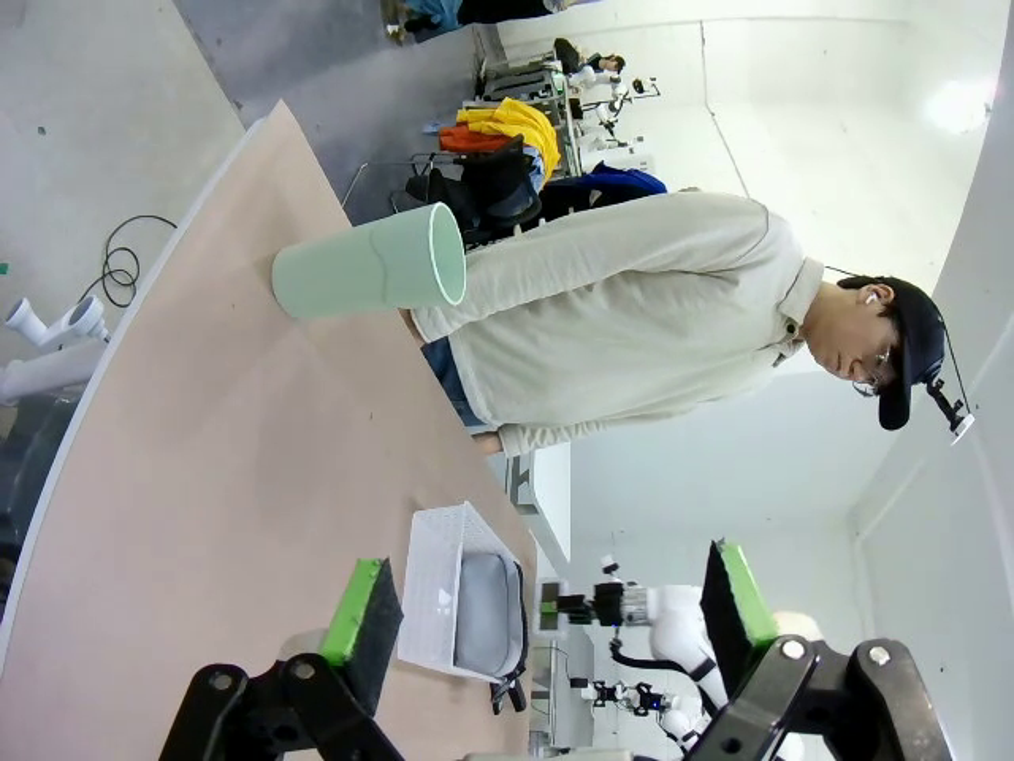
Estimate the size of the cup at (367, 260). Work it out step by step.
Physical size ≈ 17.0 cm
Edge pixels: (273, 269), (463, 252)
Size in the image = √((463 - 273)² + (269 - 252)²) = 191 px
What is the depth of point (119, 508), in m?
0.296
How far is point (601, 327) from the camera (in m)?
0.885
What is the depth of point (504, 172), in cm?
206.7
